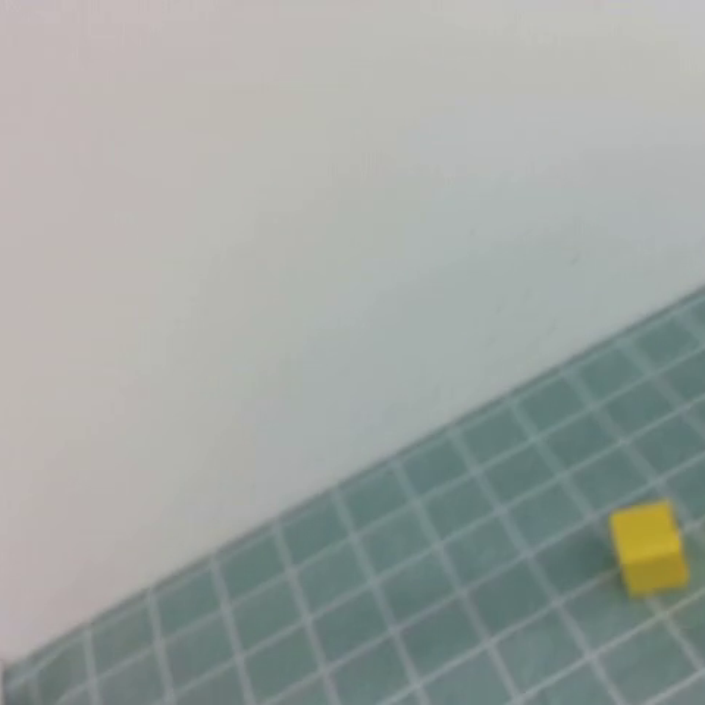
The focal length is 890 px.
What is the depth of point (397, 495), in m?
0.65
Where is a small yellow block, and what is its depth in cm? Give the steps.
Location: (646, 539)
Edges: (639, 505), (659, 591)
Apparent size = √((659 − 639)² + (591 − 505)²) = 88 px
True size ≈ 5.2 cm
Distance = focal length × true size ÷ apparent size = 890 × 5.2 ÷ 88 = 52.6 cm
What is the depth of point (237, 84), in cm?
47.1
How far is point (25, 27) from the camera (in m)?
0.41
